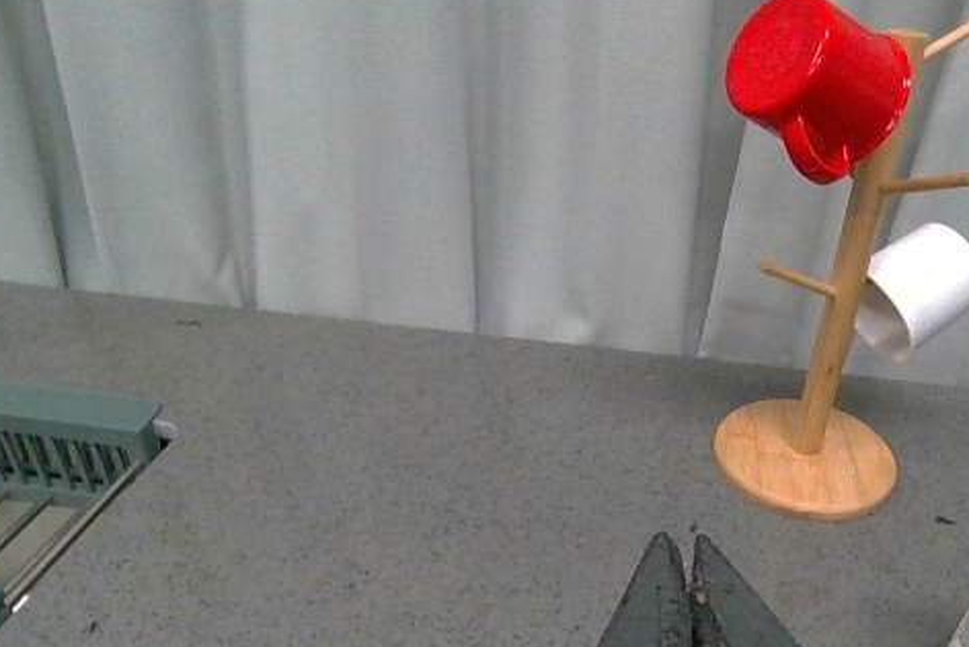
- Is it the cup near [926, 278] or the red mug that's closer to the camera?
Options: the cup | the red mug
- the red mug
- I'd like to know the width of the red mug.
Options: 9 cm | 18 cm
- 9 cm
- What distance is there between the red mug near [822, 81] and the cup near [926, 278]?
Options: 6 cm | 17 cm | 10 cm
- 17 cm
